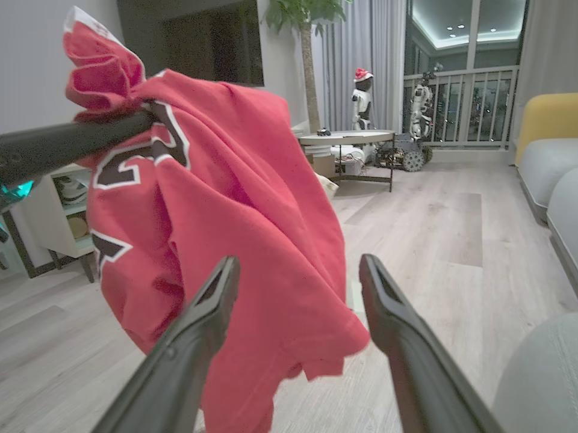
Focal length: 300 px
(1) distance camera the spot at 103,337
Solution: Estimated at 100.3 cm.
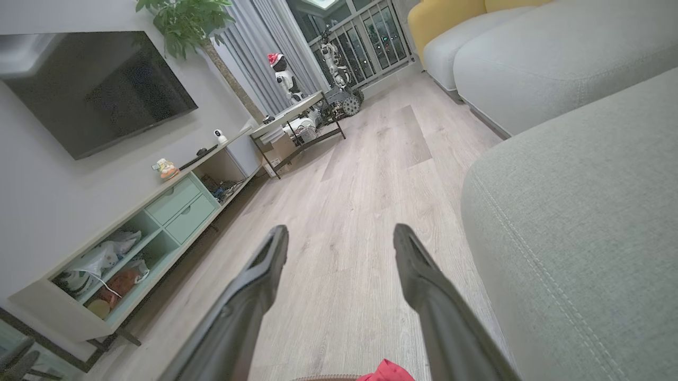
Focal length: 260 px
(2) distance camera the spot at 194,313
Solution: Estimated at 124.0 cm.
